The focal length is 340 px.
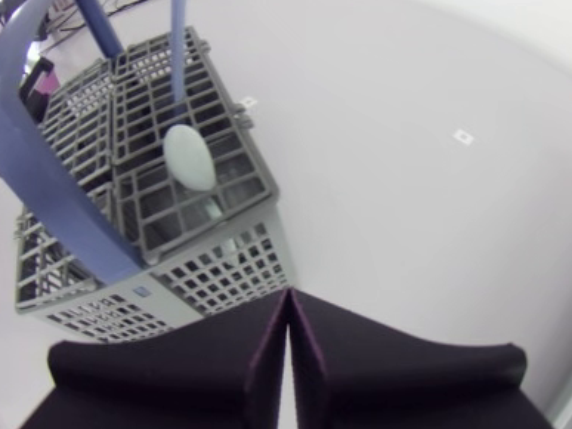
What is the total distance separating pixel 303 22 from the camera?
46.4cm

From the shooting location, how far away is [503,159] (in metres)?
0.27

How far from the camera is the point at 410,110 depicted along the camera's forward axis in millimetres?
321

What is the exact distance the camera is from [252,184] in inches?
5.60

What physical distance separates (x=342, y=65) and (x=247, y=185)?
0.30 metres

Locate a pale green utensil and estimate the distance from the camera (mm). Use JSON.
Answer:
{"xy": [189, 154], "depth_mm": 136}

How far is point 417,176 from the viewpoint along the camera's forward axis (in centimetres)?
27.5

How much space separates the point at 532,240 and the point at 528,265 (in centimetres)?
2.5

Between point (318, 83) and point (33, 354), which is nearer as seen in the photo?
point (33, 354)

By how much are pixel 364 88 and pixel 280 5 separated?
1.003 feet

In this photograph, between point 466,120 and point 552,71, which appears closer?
point 466,120

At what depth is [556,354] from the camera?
0.17 metres

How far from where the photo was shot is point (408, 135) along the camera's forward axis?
302mm

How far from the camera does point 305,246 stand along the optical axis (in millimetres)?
256

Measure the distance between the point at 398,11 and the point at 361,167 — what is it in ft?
1.17

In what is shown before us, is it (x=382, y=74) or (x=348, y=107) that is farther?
(x=382, y=74)

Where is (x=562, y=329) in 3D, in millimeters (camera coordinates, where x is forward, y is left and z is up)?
(179, -208, -88)

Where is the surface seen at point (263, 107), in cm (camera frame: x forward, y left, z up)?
(35.6, 2.5, 11.7)
